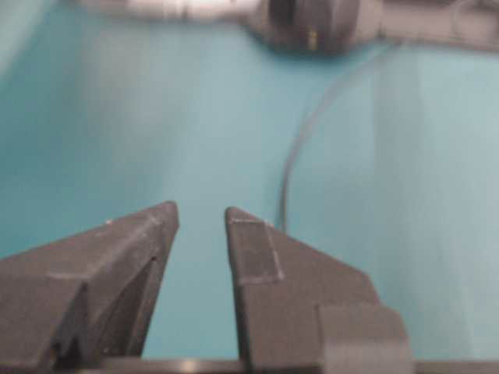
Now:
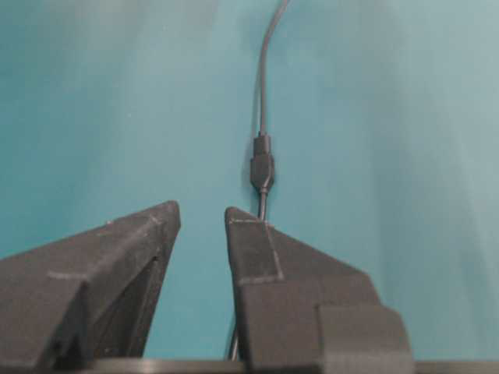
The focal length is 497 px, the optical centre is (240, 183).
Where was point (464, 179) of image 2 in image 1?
[467, 330]
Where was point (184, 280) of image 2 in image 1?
out of view
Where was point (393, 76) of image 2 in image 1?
[404, 222]
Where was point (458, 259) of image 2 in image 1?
out of view
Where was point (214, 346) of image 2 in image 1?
out of view
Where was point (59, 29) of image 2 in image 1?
[106, 152]
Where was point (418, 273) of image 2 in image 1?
out of view
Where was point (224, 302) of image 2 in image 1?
out of view
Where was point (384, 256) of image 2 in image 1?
out of view
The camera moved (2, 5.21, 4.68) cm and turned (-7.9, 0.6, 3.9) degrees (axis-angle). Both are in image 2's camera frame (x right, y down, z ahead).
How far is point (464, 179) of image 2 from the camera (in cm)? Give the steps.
Match in image 1: (467, 330)
Lens distortion: small
Corrected for the turn = (467, 330) rotated by (7.9, -0.6, -3.9) degrees = (461, 243)
Disparity in y = 243 - 179 = 64 px
Pixels from centre = 243 - 183 = 60 px
Depth = (focal length · move down - pixels from centre · move ahead) / disparity = (497 · 5.21 - 60 · 4.68) / 64 = (2589.37 - 280.8) / 64 = 2308.57 / 64 = 36.1 cm
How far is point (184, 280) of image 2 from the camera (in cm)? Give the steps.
Match in image 1: out of view, so can't triangulate
Depth ≈ 32.0 cm
